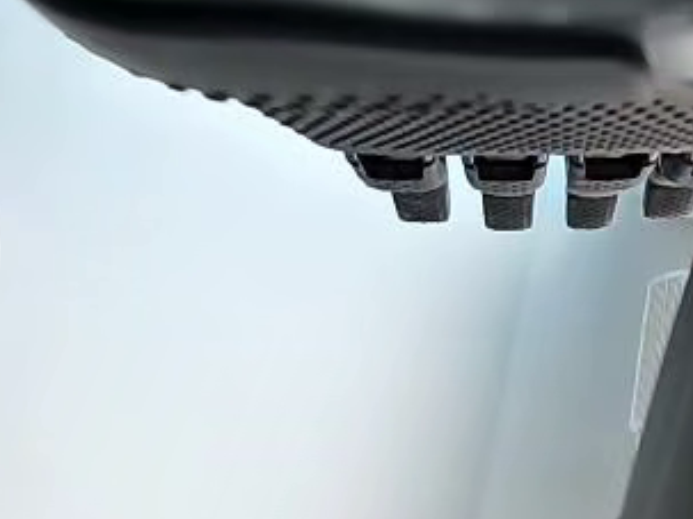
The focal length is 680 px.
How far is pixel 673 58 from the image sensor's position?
0.161 feet

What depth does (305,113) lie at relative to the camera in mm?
73

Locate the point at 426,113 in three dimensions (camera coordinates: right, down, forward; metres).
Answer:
(0.008, -0.015, 0.071)

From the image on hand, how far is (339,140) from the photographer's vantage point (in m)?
0.087

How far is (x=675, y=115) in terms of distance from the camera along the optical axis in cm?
6.1

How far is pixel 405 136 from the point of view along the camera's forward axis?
0.271ft

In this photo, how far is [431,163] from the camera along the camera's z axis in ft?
0.414

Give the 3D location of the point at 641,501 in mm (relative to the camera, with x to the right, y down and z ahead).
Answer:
(30, 25, 64)

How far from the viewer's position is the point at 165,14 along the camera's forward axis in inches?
2.32

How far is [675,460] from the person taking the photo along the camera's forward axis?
0.057 meters

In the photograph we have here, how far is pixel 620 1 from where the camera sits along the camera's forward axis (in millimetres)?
46

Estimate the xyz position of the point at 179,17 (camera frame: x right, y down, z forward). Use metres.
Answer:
(-0.012, -0.018, 0.059)
